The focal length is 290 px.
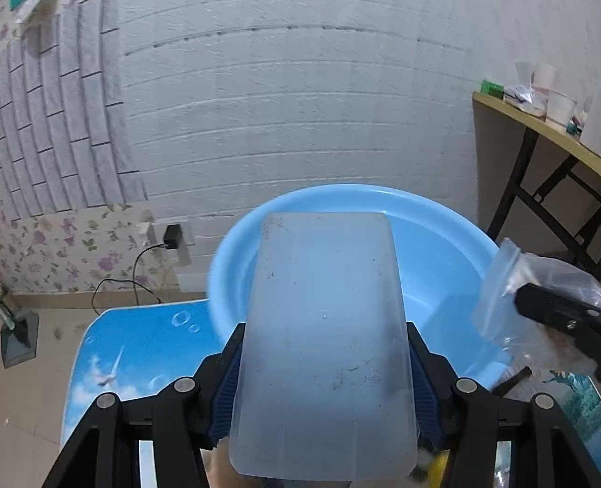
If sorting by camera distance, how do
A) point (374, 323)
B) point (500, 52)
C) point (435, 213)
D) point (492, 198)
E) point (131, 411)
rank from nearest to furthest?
1. point (131, 411)
2. point (374, 323)
3. point (435, 213)
4. point (500, 52)
5. point (492, 198)

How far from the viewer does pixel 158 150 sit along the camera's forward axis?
63.2 cm

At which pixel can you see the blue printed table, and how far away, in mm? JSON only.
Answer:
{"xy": [145, 353], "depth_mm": 251}

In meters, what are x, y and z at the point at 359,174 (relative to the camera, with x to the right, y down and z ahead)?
(0.157, -0.188, 0.743)

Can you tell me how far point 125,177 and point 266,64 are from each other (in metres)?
0.466

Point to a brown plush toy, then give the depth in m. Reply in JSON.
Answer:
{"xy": [228, 484], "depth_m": 0.129}

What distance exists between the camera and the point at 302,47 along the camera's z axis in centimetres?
52.0

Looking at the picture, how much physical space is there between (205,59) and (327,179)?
44.1 centimetres

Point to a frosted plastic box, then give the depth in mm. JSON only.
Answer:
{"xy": [326, 339], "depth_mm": 101}

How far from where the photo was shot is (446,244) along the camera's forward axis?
27.6 cm

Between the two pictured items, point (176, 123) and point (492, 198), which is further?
point (492, 198)

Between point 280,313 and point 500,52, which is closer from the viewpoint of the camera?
point 280,313

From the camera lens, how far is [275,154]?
683mm

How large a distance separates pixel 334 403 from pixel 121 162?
780mm

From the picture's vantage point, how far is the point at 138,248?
811mm

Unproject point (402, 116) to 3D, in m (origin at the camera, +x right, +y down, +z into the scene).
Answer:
(0.253, -0.329, 0.641)

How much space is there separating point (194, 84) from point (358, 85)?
378 mm

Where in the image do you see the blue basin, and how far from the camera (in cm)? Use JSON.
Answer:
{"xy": [438, 242], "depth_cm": 28.4}

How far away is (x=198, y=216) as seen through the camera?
76.9 cm

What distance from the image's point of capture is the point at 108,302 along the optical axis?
91.0 centimetres

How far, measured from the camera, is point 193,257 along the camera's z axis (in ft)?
2.826
